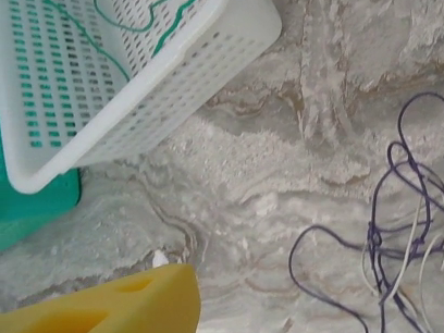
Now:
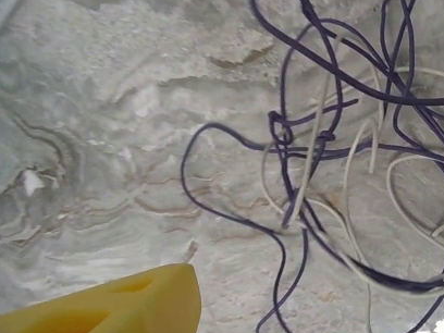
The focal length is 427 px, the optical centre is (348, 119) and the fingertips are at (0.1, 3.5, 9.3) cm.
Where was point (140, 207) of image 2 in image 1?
[249, 287]
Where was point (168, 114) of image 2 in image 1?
[282, 216]
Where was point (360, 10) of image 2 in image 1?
[434, 156]
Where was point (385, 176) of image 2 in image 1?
out of view
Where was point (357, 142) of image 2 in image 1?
[430, 248]
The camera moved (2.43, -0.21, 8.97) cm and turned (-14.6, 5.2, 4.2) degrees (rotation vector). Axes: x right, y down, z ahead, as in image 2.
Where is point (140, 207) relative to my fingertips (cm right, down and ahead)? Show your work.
Match in image 1: (249, 287)
Lens distortion: small
Without the rotation = (249, 287) rotated by (14.6, -5.2, -4.2) degrees = (223, 181)
Shift in x = 223 - 140 = 83 px
Pixels from centre = 223 - 348 = -125 px
Depth = (focal length * move right - pixels from centre * move ahead) / shift = (427 * 2.43 - (-125) * 8.97) / 83 = (1037.61 - (-1121.25)) / 83 = 2158.86 / 83 = 26.0 cm
Right of the camera = (x - centre x) * depth / focal length = (140 - 348) * 26.0 / 427 = -12.7 cm
Down from the camera = (y - centre y) * depth / focal length = (207 - 119) * 26.0 / 427 = 5.4 cm
From the fingertips = (right, down, depth) - fingertips = (-12.7, 5.4, 26.0) - (0.1, 3.5, 9.3) = (-12.8, 1.9, 16.7) cm
Is that point where the fingertips would close? no
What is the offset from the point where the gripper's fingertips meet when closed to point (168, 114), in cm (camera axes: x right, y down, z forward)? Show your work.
Match in image 1: (282, 216)
Lens distortion: small
Without the rotation = (282, 216) rotated by (14.6, -5.2, -4.2) degrees = (247, 112)
Shift in x = 247 - 168 = 79 px
Pixels from centre = 247 - 348 = -101 px
Depth = (focal length * move right - pixels from centre * move ahead) / shift = (427 * 2.43 - (-101) * 8.97) / 79 = (1037.61 - (-905.97)) / 79 = 1943.58 / 79 = 24.6 cm
Right of the camera = (x - centre x) * depth / focal length = (168 - 348) * 24.6 / 427 = -10.4 cm
Down from the camera = (y - centre y) * depth / focal length = (114 - 119) * 24.6 / 427 = -0.3 cm
From the fingertips = (right, down, depth) - fingertips = (-10.4, -0.3, 24.6) - (0.1, 3.5, 9.3) = (-10.5, -3.8, 15.3) cm
Is that point where the fingertips would close? no
